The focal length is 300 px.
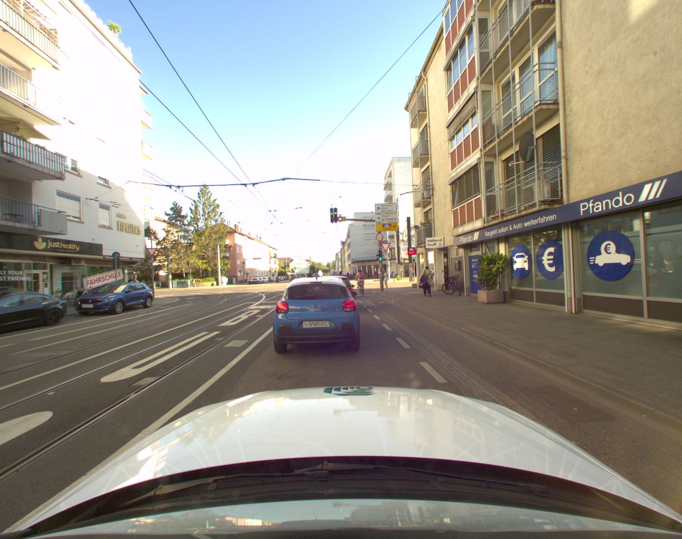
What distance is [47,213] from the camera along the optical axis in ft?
48.2

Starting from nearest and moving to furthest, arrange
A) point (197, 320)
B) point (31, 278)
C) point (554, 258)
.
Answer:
point (554, 258) → point (197, 320) → point (31, 278)

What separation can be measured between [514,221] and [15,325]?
17607 millimetres

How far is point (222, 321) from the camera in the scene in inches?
403

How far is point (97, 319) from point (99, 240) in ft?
29.0

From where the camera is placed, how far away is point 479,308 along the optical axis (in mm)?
10177

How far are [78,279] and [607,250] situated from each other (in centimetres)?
2673

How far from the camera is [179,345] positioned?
6.95 m

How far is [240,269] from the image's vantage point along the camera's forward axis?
72725 mm

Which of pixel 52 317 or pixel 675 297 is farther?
pixel 52 317

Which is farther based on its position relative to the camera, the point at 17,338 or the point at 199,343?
the point at 17,338

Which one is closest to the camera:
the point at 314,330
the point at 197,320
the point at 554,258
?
the point at 314,330

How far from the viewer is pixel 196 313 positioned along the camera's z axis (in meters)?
13.4

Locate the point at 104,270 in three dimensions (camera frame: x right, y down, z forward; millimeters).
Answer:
(-17114, 74, 22180)

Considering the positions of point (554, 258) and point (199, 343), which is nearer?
point (199, 343)

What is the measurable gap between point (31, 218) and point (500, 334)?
2133cm

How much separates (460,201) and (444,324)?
7188 millimetres

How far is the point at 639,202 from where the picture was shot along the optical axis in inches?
231

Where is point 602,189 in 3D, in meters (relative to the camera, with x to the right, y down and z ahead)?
(6.26, -1.89, 7.17)

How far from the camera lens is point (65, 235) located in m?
17.2

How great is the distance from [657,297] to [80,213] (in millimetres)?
25603

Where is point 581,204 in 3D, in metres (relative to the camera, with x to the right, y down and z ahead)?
(5.77, -1.53, 7.19)

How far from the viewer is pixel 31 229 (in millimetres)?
13873
